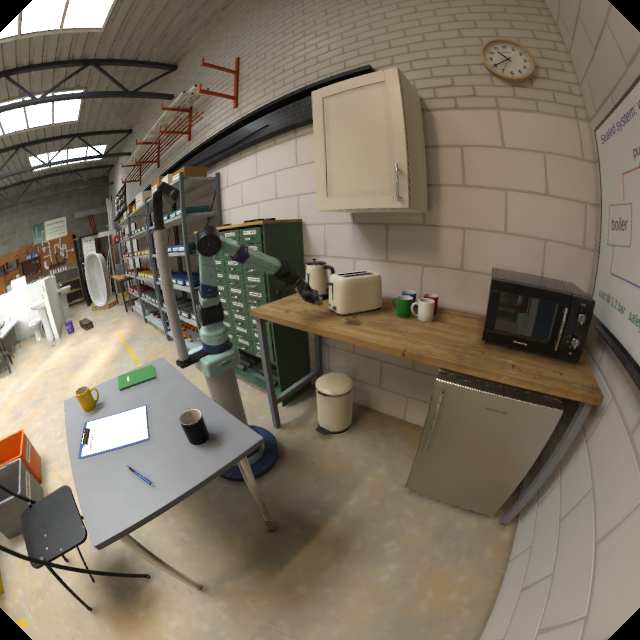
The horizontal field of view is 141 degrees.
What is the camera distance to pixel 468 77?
774 millimetres

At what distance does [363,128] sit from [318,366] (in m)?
1.66

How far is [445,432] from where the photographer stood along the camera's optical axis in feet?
3.06

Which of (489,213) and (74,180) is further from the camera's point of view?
(74,180)

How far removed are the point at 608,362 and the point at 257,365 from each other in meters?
2.55

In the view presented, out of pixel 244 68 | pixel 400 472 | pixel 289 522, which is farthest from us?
pixel 244 68

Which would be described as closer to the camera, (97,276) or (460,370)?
(460,370)

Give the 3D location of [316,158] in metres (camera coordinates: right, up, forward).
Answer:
(-0.018, 0.838, 1.166)

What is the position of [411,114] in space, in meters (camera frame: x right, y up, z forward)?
(0.434, 0.975, 0.905)

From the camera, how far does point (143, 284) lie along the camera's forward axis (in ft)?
15.69

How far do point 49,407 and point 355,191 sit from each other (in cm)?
352.0

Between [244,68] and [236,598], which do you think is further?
[244,68]

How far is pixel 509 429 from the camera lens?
74.8 centimetres

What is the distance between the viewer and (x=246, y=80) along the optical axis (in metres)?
1.59

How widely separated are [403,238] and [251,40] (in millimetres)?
2504

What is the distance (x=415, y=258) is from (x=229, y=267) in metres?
1.30

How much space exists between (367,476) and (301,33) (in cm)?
322.2

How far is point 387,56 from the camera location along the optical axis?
952 millimetres

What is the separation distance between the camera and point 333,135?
107.0 centimetres

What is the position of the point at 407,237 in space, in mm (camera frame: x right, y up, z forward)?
(493, 465, 1355)

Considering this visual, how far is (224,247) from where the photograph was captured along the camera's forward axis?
0.95 meters

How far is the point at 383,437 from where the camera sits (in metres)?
1.61

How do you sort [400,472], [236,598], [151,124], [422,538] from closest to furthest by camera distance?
[236,598], [422,538], [400,472], [151,124]
